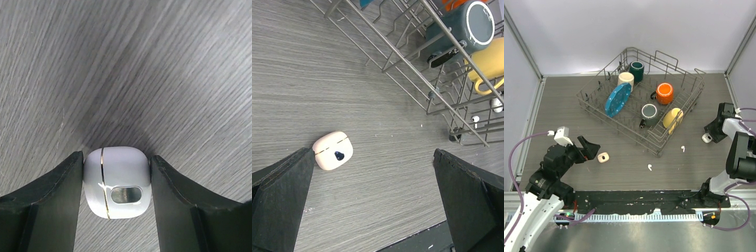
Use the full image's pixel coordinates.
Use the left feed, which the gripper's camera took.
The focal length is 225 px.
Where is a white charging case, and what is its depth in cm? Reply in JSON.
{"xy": [117, 182], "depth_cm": 13.6}
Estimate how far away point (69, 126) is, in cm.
15.2
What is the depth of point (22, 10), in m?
0.124
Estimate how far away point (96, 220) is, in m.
0.189
